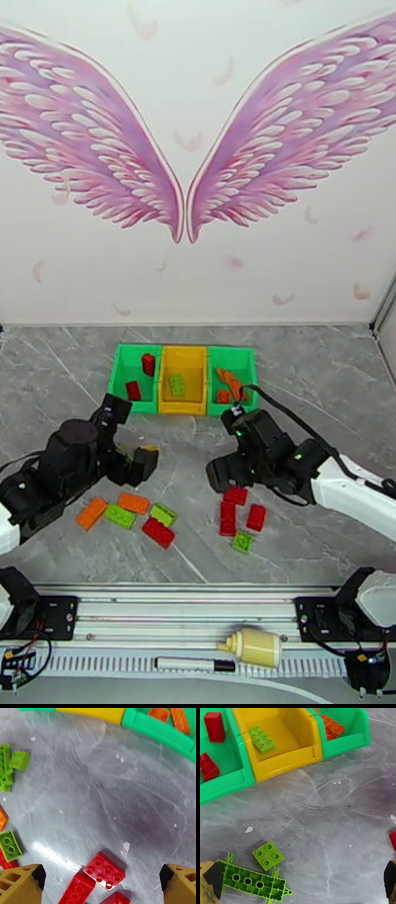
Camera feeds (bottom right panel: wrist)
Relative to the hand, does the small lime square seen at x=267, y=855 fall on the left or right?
Left.
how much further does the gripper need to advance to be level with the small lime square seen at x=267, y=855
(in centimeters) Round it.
Roughly 11 centimeters.
